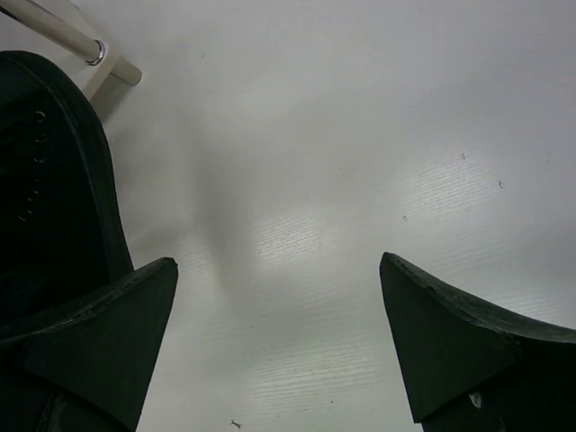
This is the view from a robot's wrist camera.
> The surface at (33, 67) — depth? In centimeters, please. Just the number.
29.1
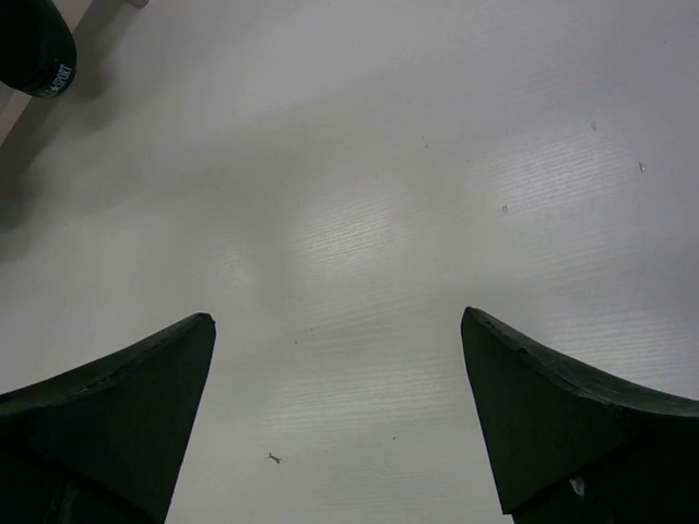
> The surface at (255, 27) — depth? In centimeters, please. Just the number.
37.2
